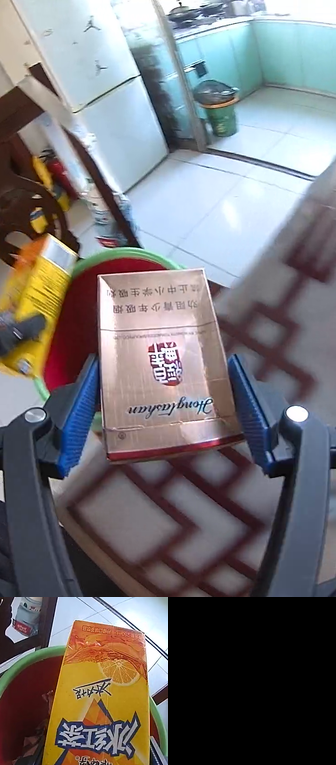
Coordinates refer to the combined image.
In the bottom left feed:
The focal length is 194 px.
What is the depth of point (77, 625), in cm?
13.3
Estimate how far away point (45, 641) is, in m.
0.517
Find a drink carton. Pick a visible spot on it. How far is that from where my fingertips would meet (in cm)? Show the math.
Where the fingertips would meet: pixel (98, 743), depth: about 13.1 cm
Drink carton: pixel (98, 732), depth: about 9.7 cm
Ahead = object depth - fingertip depth = 9.7 - 13.1 = -3.4 cm
Right of the fingertips: about 0.0 cm
Down from the fingertips: about -1.5 cm
Distance = sqrt(ahead^2 + right^2 + down^2) = sqrt((-3.4)^2 + 0.0^2 + (-1.5)^2) = 3.7 cm
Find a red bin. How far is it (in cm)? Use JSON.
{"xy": [10, 711], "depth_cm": 26.2}
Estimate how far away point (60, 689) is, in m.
0.107
